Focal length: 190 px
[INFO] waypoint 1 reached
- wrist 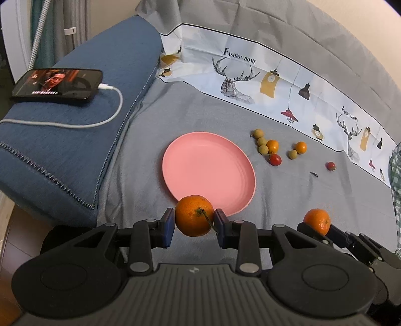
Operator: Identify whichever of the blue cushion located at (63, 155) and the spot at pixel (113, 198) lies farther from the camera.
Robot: the spot at pixel (113, 198)
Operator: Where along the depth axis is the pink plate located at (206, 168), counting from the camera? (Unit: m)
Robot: about 0.393 m
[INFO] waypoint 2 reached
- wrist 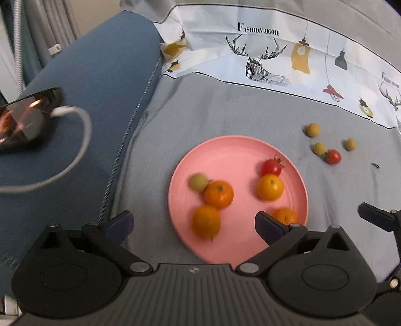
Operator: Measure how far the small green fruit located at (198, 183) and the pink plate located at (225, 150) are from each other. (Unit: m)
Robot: about 0.076 m
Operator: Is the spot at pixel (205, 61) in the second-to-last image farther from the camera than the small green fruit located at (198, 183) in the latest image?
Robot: yes
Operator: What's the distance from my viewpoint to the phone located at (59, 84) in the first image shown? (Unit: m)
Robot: about 0.202 m
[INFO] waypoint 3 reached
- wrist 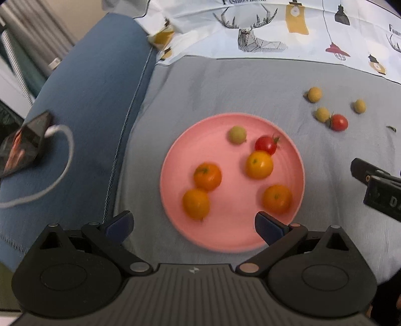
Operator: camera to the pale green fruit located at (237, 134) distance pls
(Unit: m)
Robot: about 0.269 m
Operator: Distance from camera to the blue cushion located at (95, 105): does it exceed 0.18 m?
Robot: yes
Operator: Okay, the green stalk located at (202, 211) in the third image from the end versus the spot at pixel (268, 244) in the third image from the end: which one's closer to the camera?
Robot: the spot at pixel (268, 244) in the third image from the end
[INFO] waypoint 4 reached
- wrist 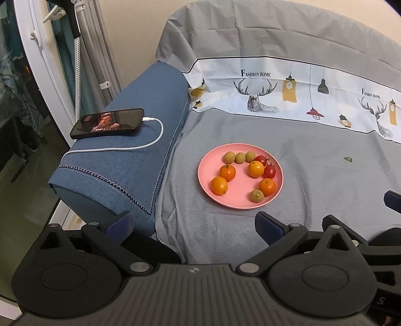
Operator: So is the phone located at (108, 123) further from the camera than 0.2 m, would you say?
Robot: yes
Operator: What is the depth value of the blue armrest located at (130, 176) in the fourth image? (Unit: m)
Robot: about 0.306 m
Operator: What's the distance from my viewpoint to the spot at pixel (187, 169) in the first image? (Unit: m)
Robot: about 0.379 m
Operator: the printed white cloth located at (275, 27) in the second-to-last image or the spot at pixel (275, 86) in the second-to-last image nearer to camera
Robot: the spot at pixel (275, 86) in the second-to-last image
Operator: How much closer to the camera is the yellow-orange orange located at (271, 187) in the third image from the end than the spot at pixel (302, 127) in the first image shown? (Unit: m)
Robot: 0.363 m
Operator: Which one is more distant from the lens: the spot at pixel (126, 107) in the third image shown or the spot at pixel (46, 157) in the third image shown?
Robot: the spot at pixel (126, 107) in the third image shown
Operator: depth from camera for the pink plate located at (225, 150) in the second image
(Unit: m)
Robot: about 0.291 m
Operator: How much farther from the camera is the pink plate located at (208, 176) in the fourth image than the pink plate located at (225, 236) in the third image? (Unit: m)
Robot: 0.205 m
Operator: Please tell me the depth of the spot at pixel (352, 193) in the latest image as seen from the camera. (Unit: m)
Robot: about 0.347 m
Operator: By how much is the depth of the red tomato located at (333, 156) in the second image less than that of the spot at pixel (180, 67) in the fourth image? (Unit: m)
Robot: 0.366 m
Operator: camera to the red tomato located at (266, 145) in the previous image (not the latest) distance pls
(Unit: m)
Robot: about 0.245 m
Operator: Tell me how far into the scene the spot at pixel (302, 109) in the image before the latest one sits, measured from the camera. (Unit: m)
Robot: about 0.283 m
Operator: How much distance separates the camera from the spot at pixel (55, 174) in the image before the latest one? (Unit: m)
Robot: about 0.173 m
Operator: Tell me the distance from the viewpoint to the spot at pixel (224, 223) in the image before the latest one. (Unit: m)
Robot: about 0.237 m
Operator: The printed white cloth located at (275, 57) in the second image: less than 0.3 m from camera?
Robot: no
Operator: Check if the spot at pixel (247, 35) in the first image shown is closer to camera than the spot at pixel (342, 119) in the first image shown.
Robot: yes
